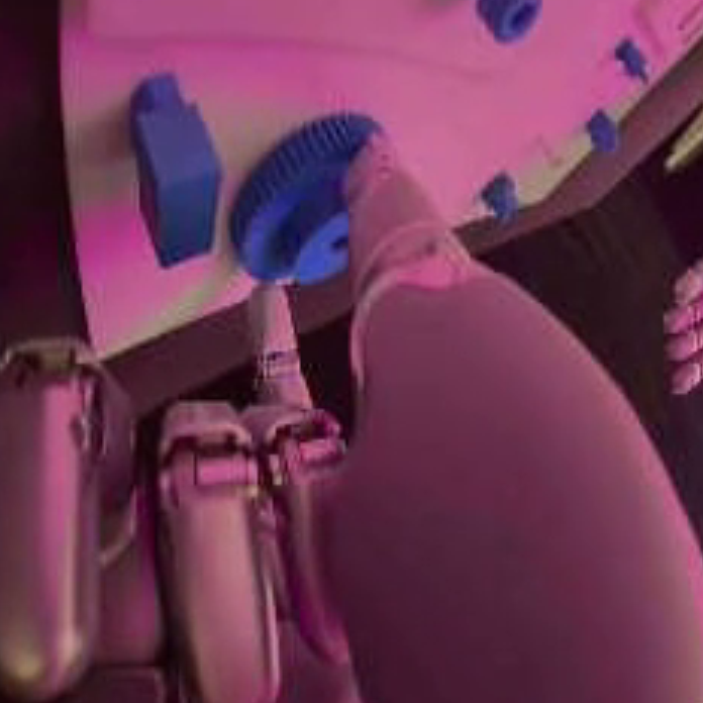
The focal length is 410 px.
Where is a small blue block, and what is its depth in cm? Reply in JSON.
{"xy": [174, 165], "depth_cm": 6.1}
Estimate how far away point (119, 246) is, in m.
0.100
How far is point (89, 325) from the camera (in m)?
0.117
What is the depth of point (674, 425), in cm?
138.3
